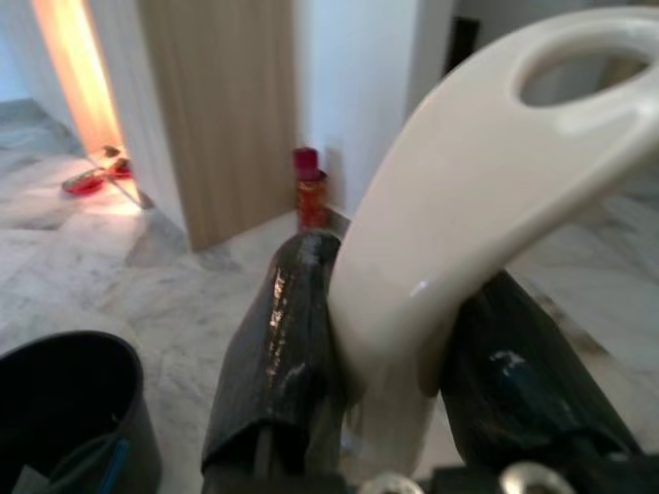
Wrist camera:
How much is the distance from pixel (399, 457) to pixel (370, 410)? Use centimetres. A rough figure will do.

Approx. 3 centimetres.

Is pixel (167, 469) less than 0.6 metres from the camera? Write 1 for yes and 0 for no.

0

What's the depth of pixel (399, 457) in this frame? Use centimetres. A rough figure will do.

Approx. 9 centimetres.

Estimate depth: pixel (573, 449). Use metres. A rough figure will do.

Approx. 0.07 metres.

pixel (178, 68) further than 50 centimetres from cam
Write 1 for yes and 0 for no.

1

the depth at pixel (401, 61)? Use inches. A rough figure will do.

Approx. 41 inches.

